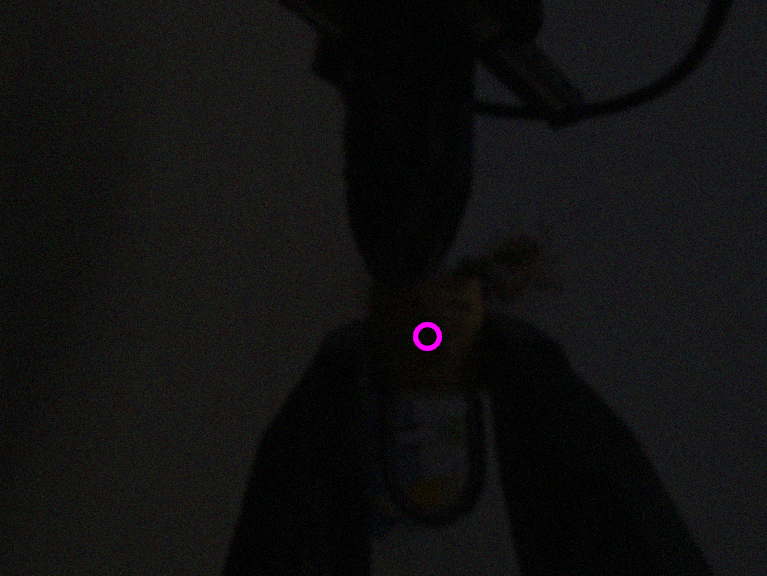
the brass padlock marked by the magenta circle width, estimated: 0.022 meters
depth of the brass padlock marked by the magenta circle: 0.093 meters
